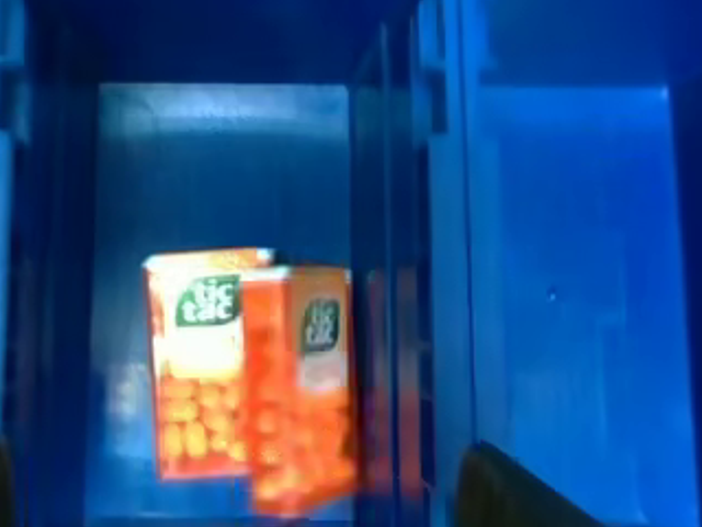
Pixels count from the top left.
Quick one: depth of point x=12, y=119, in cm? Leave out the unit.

13.7

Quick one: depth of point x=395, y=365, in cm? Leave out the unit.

16.9

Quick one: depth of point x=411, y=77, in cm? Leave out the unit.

16.2

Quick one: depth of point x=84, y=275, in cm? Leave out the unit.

19.5

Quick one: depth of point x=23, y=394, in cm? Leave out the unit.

14.0

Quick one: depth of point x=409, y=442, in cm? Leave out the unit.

15.9

